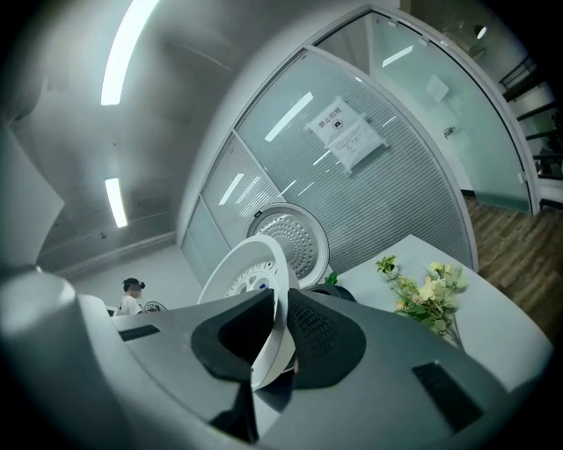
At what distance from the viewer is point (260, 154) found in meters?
1.130

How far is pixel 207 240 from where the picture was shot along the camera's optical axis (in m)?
2.040

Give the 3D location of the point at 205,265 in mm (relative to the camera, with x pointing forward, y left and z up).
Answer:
(2361, 1478, -818)

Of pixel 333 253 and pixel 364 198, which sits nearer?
pixel 364 198

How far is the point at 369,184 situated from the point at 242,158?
1.165 meters

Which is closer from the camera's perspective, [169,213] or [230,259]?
[230,259]

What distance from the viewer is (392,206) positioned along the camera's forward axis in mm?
721

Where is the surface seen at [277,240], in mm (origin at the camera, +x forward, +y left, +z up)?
(385, 8, -46)

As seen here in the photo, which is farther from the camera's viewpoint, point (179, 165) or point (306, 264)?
point (179, 165)

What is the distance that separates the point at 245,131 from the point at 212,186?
85.1 centimetres

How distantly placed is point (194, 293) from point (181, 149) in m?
3.211

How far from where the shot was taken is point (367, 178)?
769mm

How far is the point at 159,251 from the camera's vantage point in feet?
8.782

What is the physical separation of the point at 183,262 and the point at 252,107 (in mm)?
3636

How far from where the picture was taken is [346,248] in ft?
3.119

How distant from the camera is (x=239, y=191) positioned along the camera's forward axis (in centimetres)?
137.1

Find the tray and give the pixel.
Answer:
[251,272]

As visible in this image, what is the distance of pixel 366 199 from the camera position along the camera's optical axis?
31.66 inches
